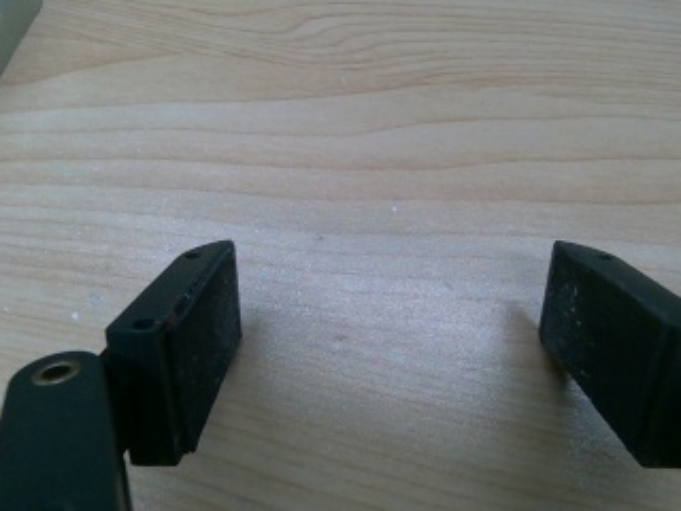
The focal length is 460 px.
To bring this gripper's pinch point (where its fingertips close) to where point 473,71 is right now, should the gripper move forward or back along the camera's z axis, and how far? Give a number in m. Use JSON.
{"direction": "forward", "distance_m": 0.033}

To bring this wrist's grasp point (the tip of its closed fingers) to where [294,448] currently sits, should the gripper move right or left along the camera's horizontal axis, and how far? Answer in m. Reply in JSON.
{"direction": "left", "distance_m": 0.021}

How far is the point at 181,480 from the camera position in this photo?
0.09 metres

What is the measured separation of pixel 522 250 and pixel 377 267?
3.7 cm

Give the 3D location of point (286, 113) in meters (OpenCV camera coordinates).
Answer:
(-0.016, -0.042, 0.138)

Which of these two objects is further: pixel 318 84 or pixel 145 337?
pixel 318 84

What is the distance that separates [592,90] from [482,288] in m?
0.08

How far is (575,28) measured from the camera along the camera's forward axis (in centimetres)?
15.4

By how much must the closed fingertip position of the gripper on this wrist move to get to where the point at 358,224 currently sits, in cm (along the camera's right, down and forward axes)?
(-0.7, -1.4, 0.7)

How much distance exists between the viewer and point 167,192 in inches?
4.91

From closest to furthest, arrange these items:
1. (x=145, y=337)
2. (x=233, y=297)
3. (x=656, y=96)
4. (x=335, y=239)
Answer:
(x=145, y=337) < (x=233, y=297) < (x=335, y=239) < (x=656, y=96)

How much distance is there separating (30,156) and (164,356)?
10.2 centimetres

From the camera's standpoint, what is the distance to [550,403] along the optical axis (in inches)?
3.81

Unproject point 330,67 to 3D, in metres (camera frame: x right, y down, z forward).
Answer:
(-0.003, -0.060, 0.147)

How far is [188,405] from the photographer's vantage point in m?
0.07

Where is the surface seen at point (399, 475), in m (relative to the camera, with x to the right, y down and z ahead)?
(0.012, 0.044, 0.091)

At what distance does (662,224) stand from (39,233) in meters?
0.16

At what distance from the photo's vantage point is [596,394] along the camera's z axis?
75 millimetres

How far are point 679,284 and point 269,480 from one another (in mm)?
105

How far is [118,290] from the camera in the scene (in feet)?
0.36

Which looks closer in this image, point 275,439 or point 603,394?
point 603,394

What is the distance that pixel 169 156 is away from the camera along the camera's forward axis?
0.429ft

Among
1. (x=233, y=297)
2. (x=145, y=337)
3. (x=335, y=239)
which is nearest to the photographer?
(x=145, y=337)

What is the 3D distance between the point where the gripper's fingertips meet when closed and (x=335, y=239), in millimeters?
17

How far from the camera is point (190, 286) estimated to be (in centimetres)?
7.3

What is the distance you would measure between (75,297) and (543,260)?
113mm
